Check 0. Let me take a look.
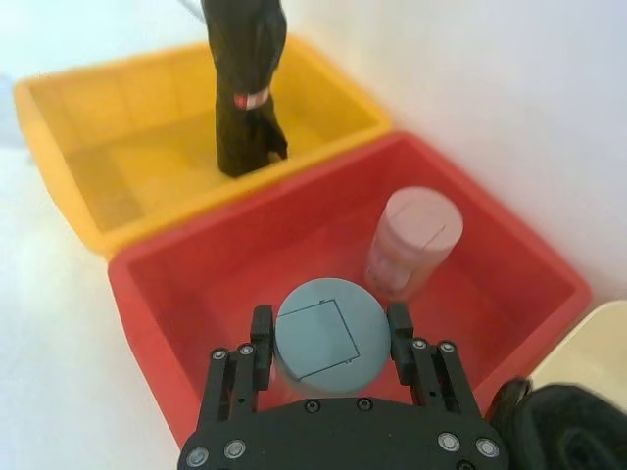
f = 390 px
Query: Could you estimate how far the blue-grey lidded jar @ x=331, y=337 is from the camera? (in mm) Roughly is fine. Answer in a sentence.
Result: I'd estimate 162 millimeters.
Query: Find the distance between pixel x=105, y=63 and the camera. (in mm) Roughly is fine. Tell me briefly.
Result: 312 millimeters, roughly.
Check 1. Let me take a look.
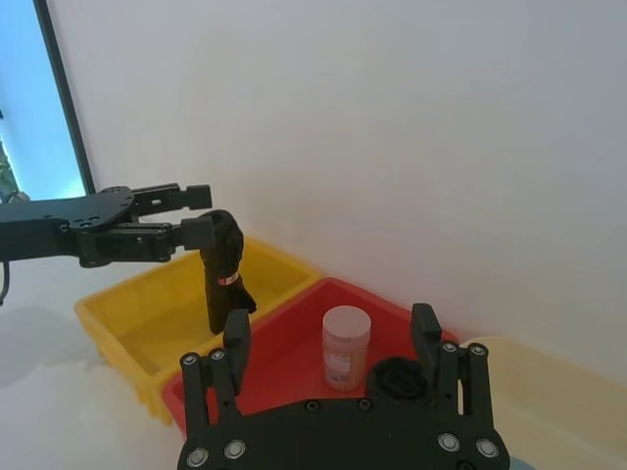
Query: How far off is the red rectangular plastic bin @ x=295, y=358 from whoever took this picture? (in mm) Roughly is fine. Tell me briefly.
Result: Somewhere near 448 millimeters.
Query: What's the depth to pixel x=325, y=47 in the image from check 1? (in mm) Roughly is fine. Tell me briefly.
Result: Close to 397 millimeters.
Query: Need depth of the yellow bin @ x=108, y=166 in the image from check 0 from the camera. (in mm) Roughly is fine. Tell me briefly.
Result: 334 millimeters or so.
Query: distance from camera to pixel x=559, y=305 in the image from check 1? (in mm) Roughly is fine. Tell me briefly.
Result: Somewhere near 351 millimeters.
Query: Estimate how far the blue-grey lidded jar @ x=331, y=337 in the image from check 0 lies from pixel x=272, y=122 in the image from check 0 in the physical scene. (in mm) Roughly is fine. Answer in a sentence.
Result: That's roughly 196 millimeters.
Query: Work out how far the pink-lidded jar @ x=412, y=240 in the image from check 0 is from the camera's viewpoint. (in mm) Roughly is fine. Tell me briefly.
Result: 227 millimeters, roughly.
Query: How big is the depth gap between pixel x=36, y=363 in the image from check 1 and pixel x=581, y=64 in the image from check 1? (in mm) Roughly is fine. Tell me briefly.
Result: 169 millimeters more distance.
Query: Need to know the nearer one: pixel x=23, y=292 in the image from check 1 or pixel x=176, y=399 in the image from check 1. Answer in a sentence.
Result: That's pixel x=176, y=399 in the image from check 1.
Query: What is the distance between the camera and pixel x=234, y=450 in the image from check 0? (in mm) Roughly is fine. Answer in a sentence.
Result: Pixel x=234, y=450 in the image from check 0 sits about 101 millimeters away.
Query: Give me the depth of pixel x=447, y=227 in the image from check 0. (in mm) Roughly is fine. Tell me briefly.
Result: Somewhere near 234 millimeters.
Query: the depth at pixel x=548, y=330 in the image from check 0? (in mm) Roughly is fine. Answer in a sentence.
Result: That's 217 millimeters.
